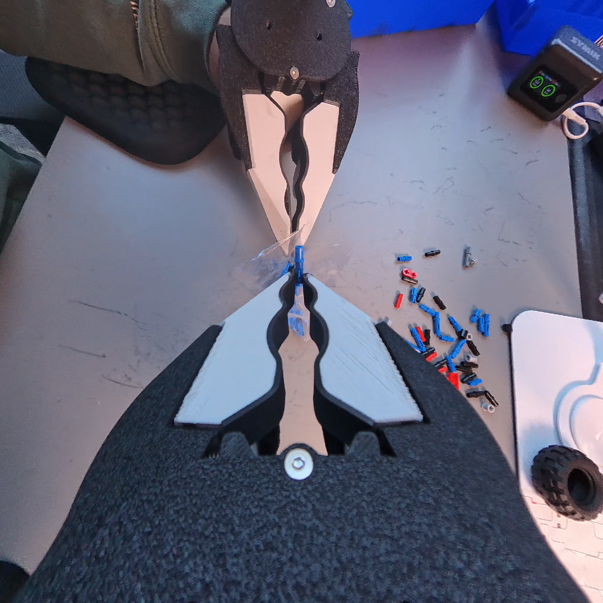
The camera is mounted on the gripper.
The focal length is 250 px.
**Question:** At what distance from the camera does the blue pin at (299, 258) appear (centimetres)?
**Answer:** 15.0

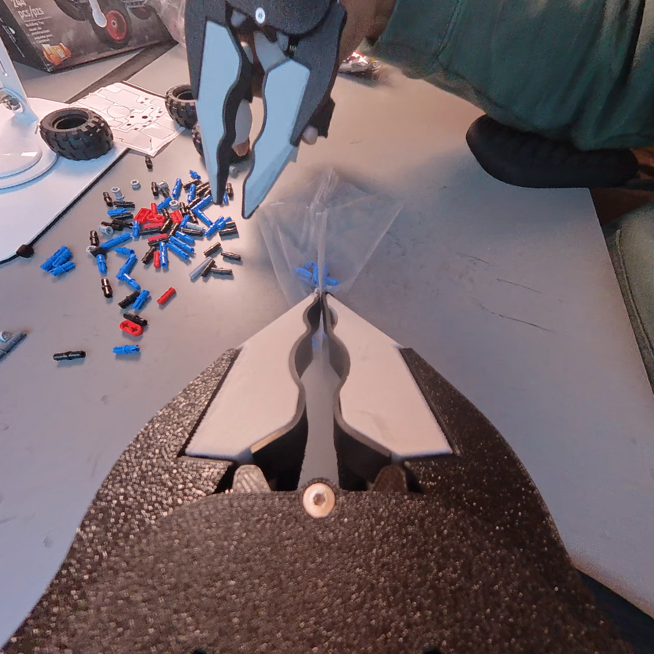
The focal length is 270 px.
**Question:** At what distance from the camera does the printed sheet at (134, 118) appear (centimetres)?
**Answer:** 31.2

